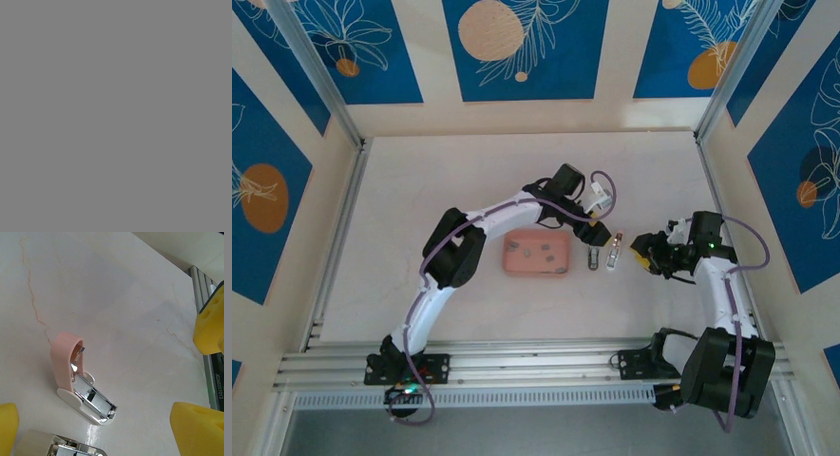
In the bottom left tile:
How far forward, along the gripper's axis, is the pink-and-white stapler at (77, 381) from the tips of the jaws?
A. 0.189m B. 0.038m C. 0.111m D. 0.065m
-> D
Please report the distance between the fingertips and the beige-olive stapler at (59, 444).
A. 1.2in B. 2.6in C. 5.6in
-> B
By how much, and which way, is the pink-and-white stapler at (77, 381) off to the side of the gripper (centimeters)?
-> Left: 1.4cm
